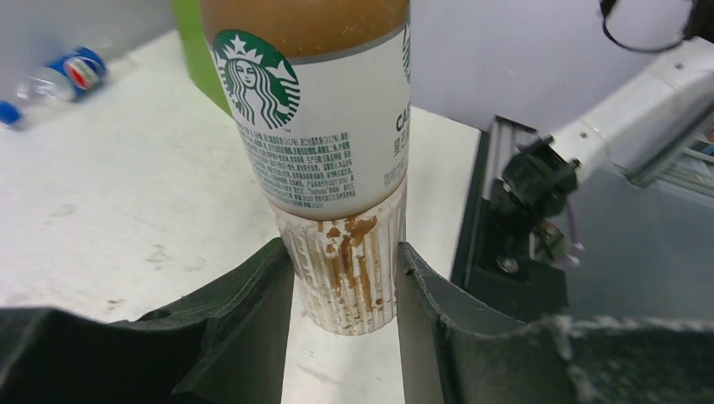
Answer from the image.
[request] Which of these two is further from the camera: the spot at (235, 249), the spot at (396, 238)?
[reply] The spot at (235, 249)
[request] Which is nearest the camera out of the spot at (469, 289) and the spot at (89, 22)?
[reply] The spot at (469, 289)
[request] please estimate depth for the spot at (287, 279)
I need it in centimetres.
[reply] Around 12.9 centimeters
